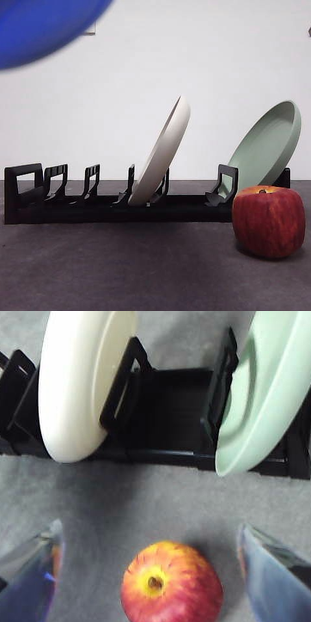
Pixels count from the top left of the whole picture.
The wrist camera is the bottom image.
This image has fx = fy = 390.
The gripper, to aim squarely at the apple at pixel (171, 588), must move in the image down.
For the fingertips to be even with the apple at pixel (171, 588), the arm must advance 10.6 centimetres.
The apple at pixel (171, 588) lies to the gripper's right.
